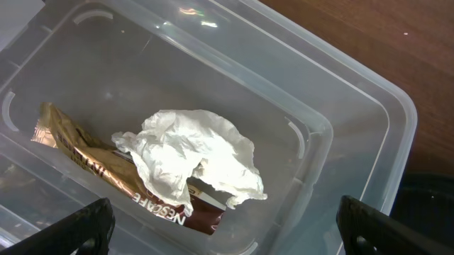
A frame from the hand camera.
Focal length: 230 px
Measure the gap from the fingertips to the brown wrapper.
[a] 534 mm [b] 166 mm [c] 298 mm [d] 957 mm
b
